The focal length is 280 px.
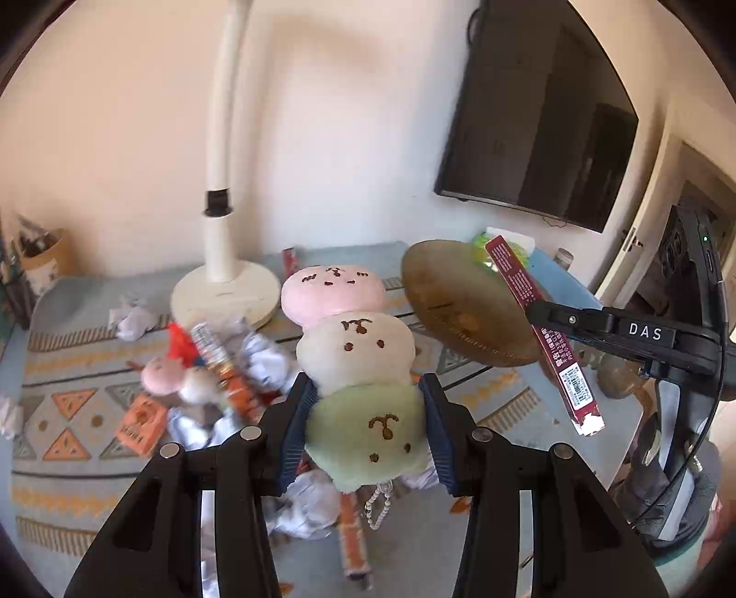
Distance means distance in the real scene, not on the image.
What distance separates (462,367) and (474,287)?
0.175m

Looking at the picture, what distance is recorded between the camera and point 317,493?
0.517ft

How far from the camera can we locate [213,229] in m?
0.308

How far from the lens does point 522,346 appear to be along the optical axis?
36.9cm

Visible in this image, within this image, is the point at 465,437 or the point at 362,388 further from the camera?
the point at 362,388

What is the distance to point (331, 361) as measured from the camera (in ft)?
0.341

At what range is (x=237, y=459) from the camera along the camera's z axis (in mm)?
61

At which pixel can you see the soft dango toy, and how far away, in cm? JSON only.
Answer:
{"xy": [357, 354], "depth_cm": 10.5}

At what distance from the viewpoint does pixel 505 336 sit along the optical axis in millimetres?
401

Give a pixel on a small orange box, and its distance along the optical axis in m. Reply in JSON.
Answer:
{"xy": [140, 426], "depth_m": 0.182}

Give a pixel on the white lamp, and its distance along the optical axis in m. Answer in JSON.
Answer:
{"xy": [223, 285], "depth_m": 0.355}

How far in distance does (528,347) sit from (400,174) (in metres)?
0.357

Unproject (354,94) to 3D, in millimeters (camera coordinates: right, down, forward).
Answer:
(-15, -315, 333)

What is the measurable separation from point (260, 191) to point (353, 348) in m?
0.365

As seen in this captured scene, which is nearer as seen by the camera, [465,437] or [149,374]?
[465,437]

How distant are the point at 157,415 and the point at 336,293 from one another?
0.726 feet

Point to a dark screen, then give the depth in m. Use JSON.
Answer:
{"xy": [538, 115], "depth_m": 0.357}

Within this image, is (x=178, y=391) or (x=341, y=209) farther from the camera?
(x=341, y=209)

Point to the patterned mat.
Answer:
[69, 414]

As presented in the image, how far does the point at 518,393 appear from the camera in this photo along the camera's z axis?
32.7 cm

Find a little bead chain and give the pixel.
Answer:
(380,504)

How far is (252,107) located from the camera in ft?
0.951

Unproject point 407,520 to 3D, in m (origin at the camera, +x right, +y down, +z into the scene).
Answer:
(0.038, 0.186, 0.195)
